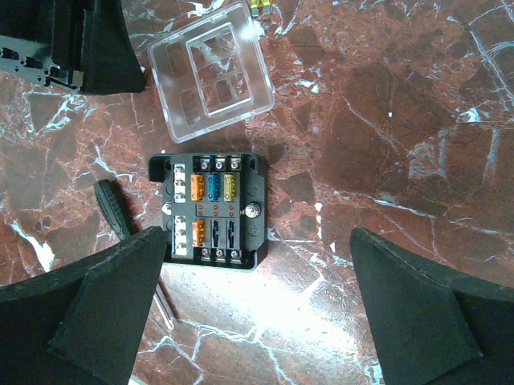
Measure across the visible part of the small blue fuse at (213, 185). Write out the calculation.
Actual span ≈ 1.9 cm
Endpoints: (213, 174), (213, 200)
Span in pixels = 200 − 174 = 26 px
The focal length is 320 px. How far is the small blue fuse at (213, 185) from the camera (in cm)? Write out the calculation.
Depth = focal length × actual span / span in pixels = 320 × 1.9 / 26 = 23.4 cm
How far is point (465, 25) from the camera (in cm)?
20.9
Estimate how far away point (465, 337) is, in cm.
6.4
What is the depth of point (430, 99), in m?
0.216
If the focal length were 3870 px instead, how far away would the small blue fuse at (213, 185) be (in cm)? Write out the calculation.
Depth = focal length × actual span / span in pixels = 3870 × 1.9 / 26 = 282.8 cm
